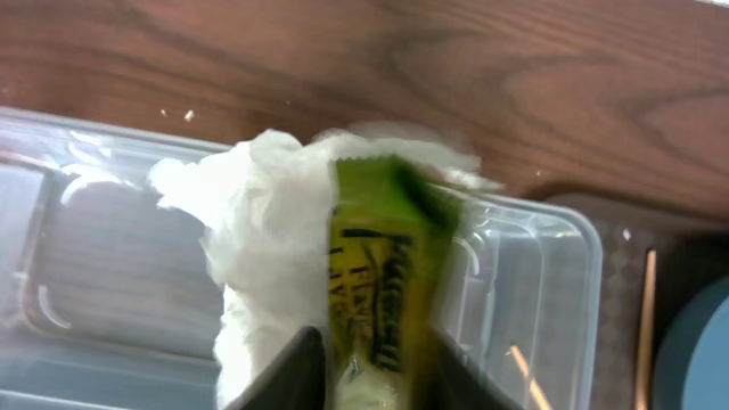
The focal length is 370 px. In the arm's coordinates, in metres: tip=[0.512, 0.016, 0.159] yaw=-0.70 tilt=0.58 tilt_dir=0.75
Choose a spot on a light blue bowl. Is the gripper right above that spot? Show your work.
Light blue bowl: pixel (691, 360)
Where the gripper would land: (346, 283)
Gap right in the image ≈ 0.209 m
Gap up in the image ≈ -0.043 m
Image right, in the arm's axes = (cos(yaw), sin(yaw)) = (cos(-0.70), sin(-0.70)) = (0.765, -0.644)
Image up, in the arm's axes = (-sin(yaw), cos(yaw)) = (0.644, 0.765)
Move = gap right · image right + gap up · image up = 0.209 · (0.765, -0.644) + (-0.043) · (0.644, 0.765) = (0.132, -0.167) m
Target = tip + move = (0.512, 0.016) + (0.132, -0.167) = (0.644, -0.151) m
Length of the move = √(0.132² + (-0.167)²) = 0.213 m
Lined up (within 0.02 m)? 0.213 ≥ 0.02, so no
